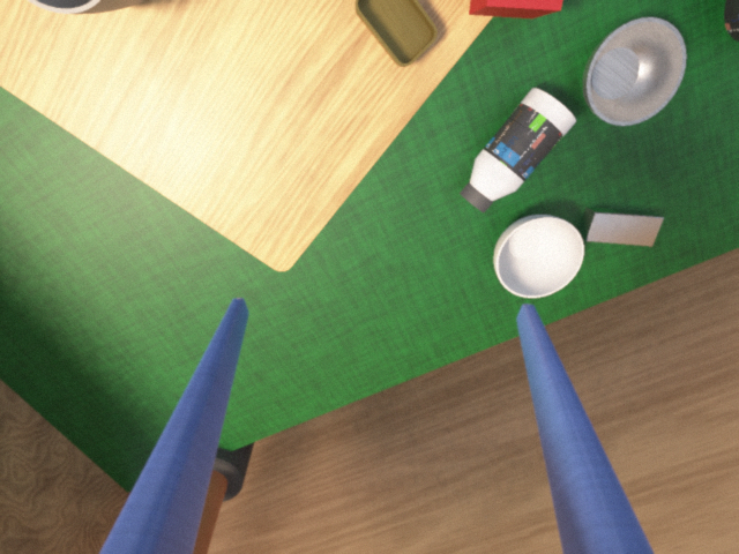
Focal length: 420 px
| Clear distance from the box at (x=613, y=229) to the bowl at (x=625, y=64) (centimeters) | 8.3 |
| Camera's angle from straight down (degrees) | 26 |
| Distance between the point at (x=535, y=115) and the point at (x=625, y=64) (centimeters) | 10.5 |
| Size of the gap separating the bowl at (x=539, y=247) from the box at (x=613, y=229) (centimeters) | 1.7 |
